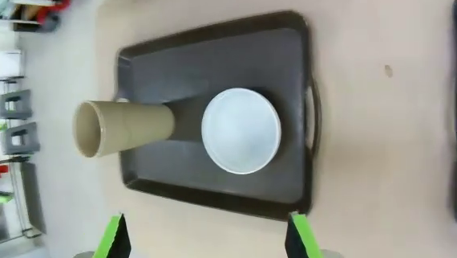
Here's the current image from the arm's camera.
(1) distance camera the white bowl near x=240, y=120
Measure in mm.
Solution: 413
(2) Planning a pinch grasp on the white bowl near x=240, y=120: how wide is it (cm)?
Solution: 11.6
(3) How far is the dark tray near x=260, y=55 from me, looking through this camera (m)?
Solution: 0.409
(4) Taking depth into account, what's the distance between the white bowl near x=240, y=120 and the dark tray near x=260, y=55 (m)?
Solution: 0.100
